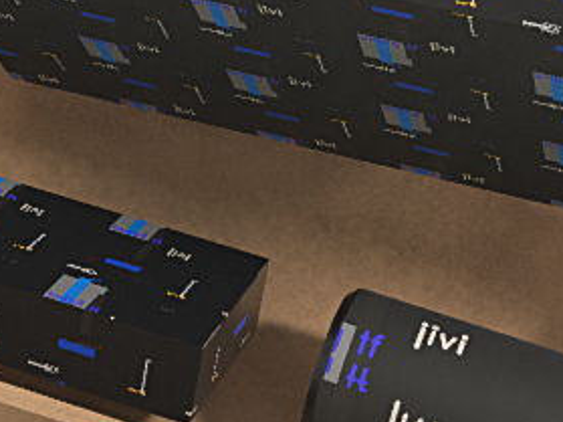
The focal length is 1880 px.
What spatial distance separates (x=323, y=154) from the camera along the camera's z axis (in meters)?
0.932

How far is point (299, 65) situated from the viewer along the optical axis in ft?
2.618

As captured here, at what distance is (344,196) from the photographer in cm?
91.5

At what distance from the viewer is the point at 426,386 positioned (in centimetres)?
75.7

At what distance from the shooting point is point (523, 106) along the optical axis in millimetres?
762

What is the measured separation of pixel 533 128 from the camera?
0.782 metres

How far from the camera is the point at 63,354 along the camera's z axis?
79.0 cm
